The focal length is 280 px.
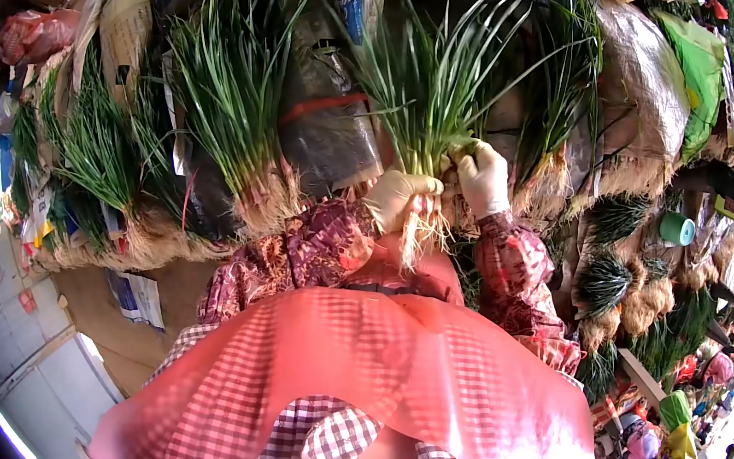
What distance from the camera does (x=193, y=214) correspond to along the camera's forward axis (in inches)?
23.71

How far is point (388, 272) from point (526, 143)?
34.3 centimetres

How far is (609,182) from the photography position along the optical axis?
45.5 centimetres

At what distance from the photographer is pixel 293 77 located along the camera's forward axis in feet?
1.512

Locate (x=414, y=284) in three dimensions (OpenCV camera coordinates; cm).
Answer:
(7.1, 8.3, 41.7)

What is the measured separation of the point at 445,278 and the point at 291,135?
39.8 centimetres

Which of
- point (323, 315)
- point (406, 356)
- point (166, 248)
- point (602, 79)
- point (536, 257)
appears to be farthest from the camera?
point (166, 248)

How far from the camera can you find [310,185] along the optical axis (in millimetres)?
545

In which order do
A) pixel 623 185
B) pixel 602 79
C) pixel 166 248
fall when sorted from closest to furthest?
1. pixel 602 79
2. pixel 623 185
3. pixel 166 248

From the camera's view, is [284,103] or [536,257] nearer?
[536,257]

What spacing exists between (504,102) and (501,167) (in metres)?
0.195

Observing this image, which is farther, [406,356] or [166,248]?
[166,248]

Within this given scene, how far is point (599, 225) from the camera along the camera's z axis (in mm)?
1118

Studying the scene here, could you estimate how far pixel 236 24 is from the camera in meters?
0.399

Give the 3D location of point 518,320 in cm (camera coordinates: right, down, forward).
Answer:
(19.6, 12.3, 31.8)

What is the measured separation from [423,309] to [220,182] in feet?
1.609

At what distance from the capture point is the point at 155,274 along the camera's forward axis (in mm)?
1534

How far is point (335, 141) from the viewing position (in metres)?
0.496

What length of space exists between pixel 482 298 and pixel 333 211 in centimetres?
24.0

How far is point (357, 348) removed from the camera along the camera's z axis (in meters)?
0.207

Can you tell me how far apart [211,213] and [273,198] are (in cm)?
16.2

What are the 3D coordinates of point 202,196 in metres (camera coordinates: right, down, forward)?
(-0.364, -0.066, 0.544)

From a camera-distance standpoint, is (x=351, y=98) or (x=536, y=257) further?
(x=351, y=98)
